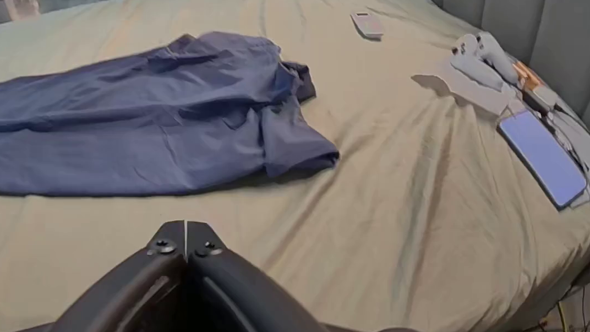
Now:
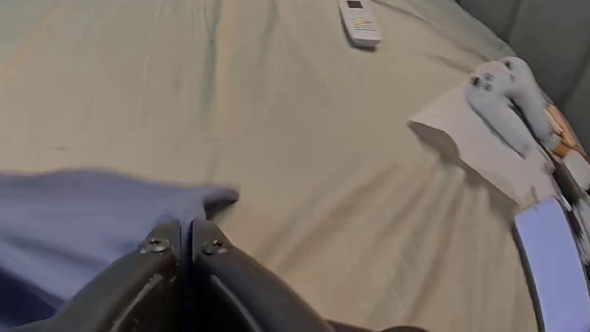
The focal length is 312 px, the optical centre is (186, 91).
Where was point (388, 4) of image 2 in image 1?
[388, 14]
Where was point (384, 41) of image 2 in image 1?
[386, 34]
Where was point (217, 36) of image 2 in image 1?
[268, 38]
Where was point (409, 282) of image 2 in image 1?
[433, 152]
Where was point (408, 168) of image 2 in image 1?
[415, 98]
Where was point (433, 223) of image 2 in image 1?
[439, 123]
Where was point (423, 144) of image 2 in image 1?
[423, 86]
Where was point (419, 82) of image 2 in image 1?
[415, 55]
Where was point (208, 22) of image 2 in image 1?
[258, 31]
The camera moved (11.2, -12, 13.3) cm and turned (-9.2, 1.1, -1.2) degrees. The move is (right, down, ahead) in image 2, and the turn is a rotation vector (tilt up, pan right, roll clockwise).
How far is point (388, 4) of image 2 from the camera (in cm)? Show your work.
Same point in image 1: (388, 14)
Lens distortion: too large to triangulate
Depth ≈ 47.6 cm
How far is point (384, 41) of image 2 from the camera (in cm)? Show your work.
Same point in image 1: (386, 34)
Lens distortion: too large to triangulate
Depth ≈ 40.2 cm
